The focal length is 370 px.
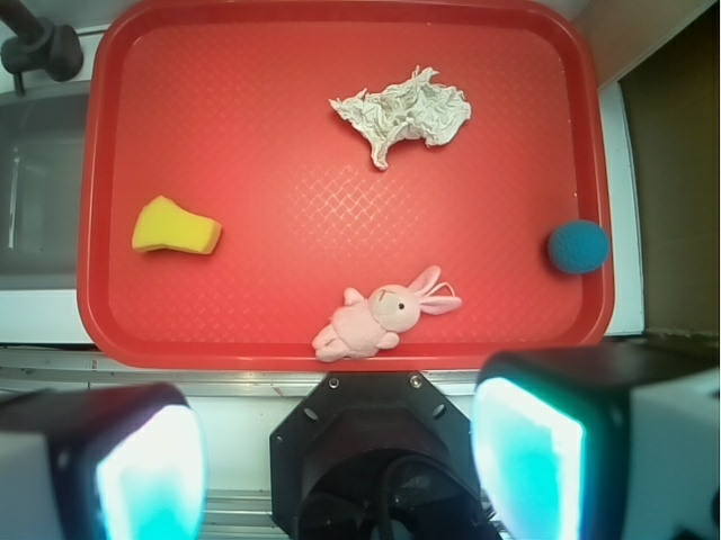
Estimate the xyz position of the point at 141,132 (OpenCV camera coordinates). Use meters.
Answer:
(-0.162, -0.116, 0.291)

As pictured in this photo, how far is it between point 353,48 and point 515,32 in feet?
0.46

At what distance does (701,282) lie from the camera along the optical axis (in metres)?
0.24

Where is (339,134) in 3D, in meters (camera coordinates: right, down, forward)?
(-0.002, -0.111, 0.292)

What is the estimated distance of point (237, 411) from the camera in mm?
282

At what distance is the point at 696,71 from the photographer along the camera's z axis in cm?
22.6

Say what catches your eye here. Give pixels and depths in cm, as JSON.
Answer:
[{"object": "yellow sponge", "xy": [177, 226], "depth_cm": 25.7}]

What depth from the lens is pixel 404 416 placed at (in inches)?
9.93

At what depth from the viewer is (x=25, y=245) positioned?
0.954ft

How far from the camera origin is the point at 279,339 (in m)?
0.28

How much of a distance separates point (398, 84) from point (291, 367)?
0.23 meters

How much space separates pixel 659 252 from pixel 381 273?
0.22 metres

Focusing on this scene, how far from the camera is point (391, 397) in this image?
27.0 cm

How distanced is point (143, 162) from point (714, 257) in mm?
431

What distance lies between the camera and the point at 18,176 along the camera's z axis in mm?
293
